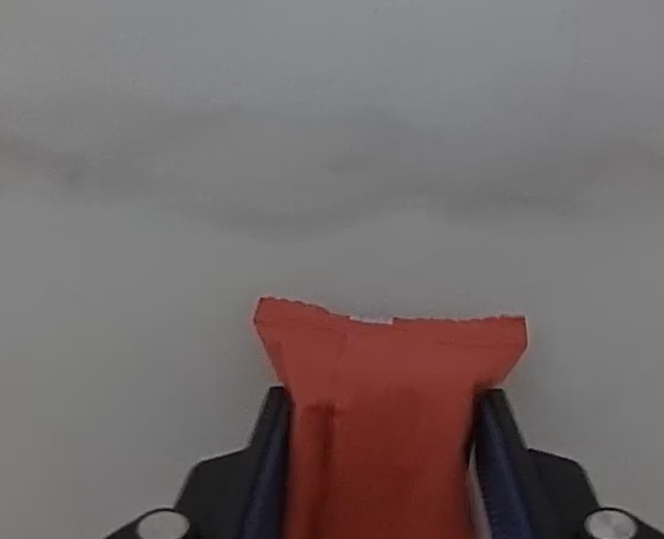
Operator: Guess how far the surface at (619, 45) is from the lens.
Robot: In this image, the depth of the surface at (619, 45) is roughly 168 millimetres.
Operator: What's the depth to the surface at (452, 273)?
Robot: In this image, the depth of the surface at (452, 273) is roughly 143 millimetres.
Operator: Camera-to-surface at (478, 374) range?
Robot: From the viewpoint of this photo, the surface at (478, 374) is 112 millimetres away.
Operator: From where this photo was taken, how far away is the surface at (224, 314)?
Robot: From the lens, the surface at (224, 314) is about 142 millimetres away.
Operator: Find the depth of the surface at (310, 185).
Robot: In camera coordinates, the surface at (310, 185) has a depth of 153 millimetres.
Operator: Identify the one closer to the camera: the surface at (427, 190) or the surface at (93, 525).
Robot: The nearer to the camera, of the surface at (427, 190) and the surface at (93, 525), is the surface at (93, 525).
